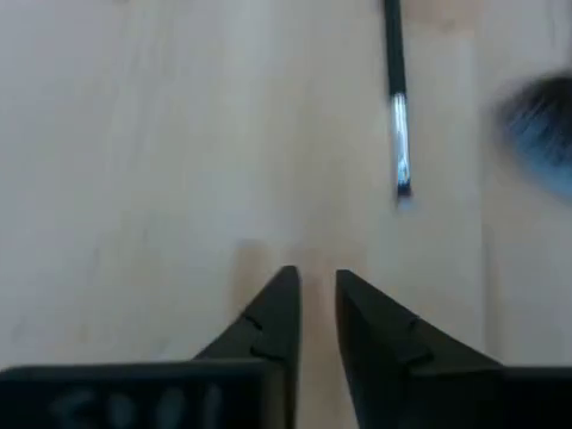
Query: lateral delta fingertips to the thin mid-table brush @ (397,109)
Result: Right 3.0 centimetres
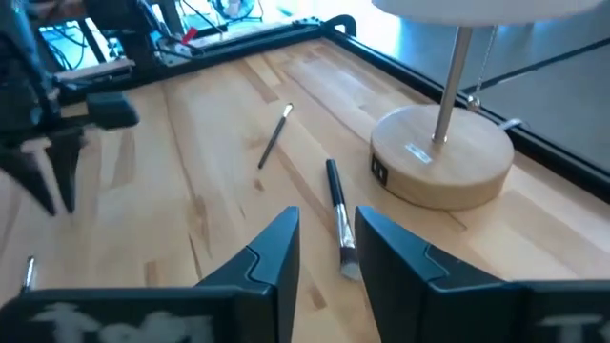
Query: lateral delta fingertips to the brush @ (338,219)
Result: Right 2.1 centimetres
